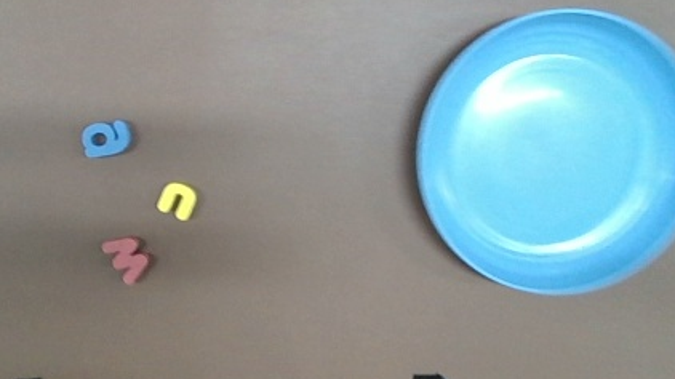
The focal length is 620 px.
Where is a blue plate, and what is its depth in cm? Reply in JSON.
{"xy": [565, 131], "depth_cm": 43.8}
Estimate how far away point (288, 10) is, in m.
0.434
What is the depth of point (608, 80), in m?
0.431
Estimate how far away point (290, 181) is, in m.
0.449
